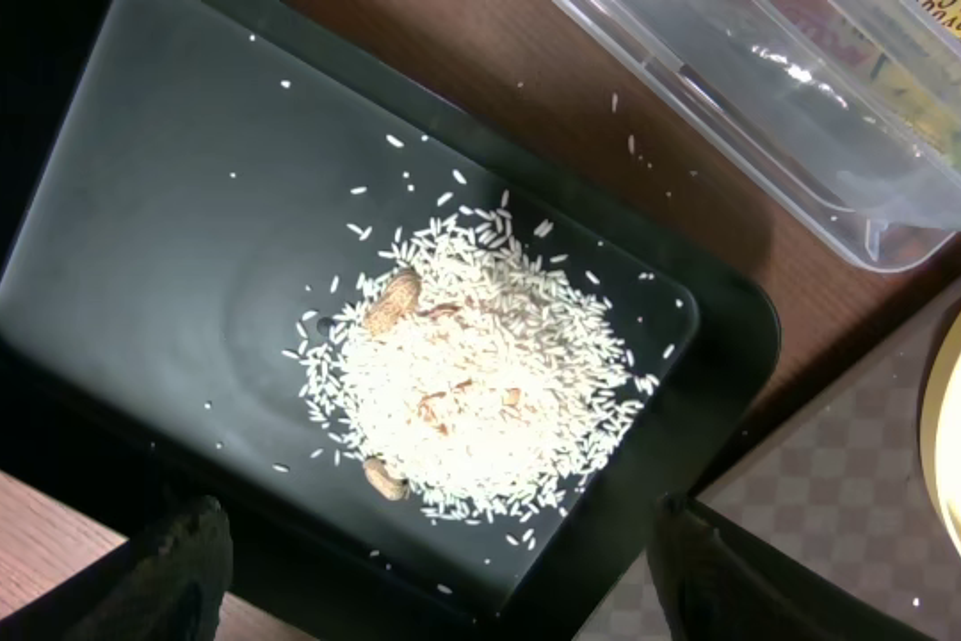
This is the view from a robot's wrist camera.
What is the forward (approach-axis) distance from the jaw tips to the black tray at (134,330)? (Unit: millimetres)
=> 136
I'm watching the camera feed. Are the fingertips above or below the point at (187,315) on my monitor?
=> below
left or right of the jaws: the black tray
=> left
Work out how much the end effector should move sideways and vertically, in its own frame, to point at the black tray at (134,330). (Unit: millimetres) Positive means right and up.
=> [-120, -33]
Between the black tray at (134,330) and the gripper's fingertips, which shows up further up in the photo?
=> the black tray at (134,330)
